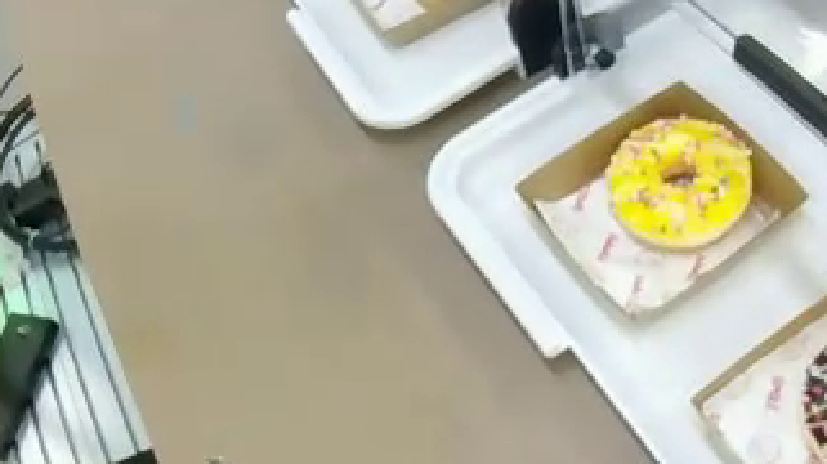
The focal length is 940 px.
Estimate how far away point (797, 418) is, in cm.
50.4
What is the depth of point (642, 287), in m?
0.568
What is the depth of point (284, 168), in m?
0.711
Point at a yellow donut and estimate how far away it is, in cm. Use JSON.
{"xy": [684, 176], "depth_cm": 59.5}
